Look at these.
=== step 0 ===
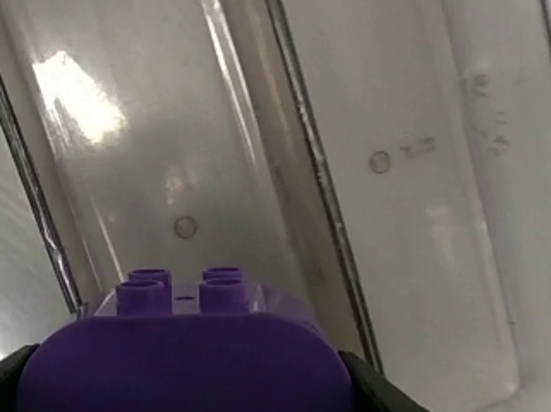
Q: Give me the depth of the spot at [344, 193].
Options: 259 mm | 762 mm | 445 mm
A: 259 mm
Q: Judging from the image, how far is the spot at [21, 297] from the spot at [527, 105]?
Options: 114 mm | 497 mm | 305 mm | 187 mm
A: 187 mm
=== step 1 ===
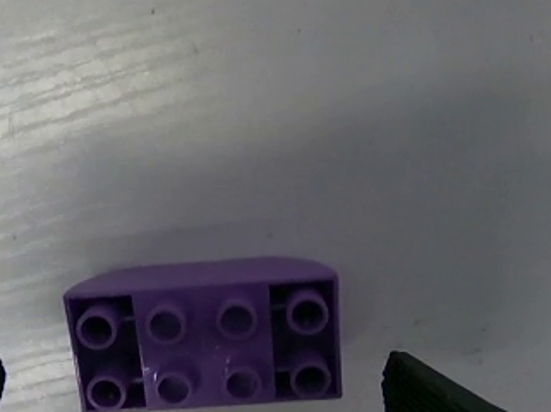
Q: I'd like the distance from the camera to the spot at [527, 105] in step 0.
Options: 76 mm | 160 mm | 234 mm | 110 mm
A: 234 mm
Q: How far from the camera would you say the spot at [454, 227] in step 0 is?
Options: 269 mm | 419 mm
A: 269 mm
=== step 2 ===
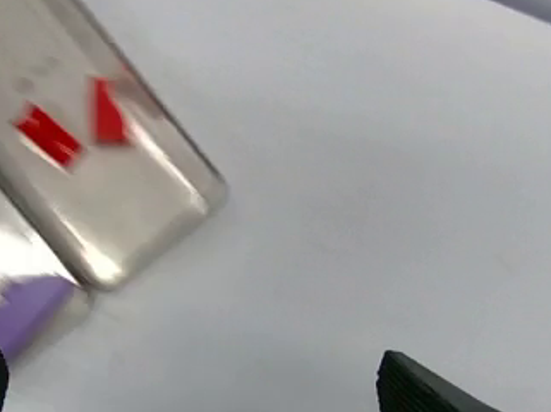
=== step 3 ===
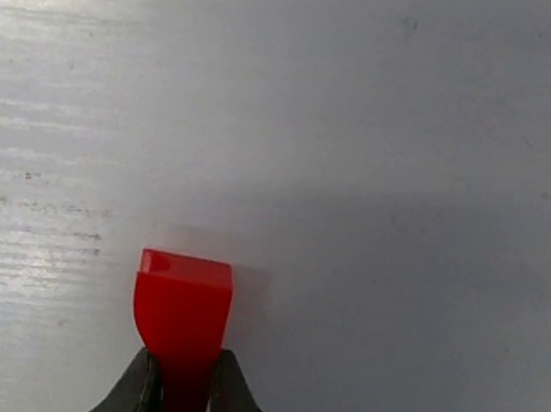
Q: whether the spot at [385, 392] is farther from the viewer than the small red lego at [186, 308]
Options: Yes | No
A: Yes
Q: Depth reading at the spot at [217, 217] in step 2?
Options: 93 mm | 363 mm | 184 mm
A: 363 mm
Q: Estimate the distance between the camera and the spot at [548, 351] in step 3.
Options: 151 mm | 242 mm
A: 151 mm
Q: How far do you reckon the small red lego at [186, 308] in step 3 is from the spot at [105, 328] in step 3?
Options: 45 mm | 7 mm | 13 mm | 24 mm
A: 24 mm
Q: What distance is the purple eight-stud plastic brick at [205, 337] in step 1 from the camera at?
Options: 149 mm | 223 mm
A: 149 mm
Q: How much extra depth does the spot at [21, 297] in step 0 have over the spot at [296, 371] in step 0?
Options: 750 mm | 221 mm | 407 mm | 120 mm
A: 120 mm
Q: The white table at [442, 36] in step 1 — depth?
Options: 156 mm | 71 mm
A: 156 mm
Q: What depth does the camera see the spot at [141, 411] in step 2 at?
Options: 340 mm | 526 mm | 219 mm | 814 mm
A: 340 mm
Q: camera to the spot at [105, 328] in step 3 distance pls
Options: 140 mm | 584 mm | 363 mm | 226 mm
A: 140 mm
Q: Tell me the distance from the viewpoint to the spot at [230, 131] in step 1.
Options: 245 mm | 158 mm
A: 158 mm
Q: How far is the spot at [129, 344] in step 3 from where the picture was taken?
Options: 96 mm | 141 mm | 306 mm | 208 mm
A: 141 mm
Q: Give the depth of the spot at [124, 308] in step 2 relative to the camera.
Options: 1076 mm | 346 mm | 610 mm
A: 346 mm
